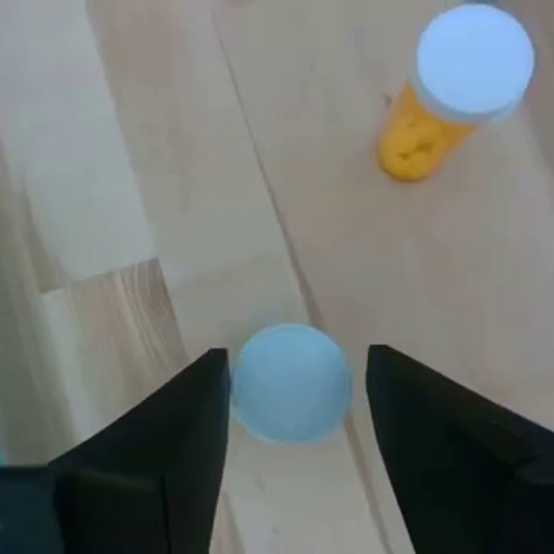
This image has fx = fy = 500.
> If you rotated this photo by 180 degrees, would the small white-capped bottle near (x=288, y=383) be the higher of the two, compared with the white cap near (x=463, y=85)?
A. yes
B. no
A. yes
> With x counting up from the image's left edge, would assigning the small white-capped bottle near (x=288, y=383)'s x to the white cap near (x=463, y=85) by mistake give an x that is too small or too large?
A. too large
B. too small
B. too small
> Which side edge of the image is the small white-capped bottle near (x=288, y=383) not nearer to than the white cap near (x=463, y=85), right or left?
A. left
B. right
B. right
